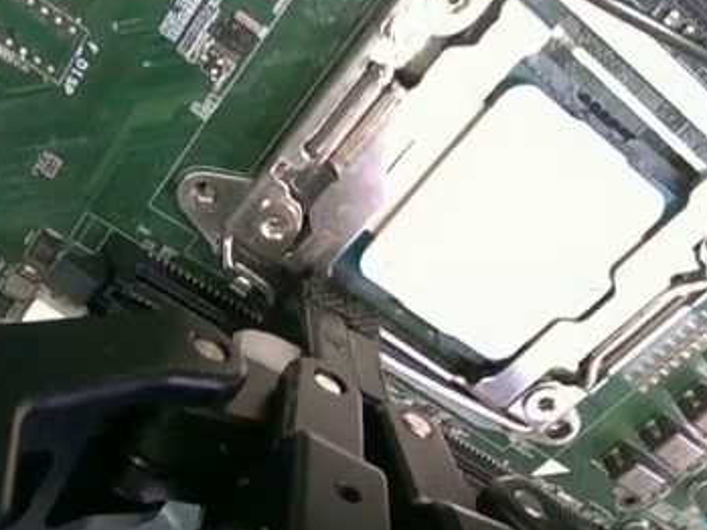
Q: Horizontally in the camera view, the space between the motherboard socket and the cpu lies on which side of the motherboard socket, left or right?
A: right
Q: In a pixel editor, which arrow, right or left, would you hold to drag a marker placed on the cpu over to the motherboard socket?
A: left
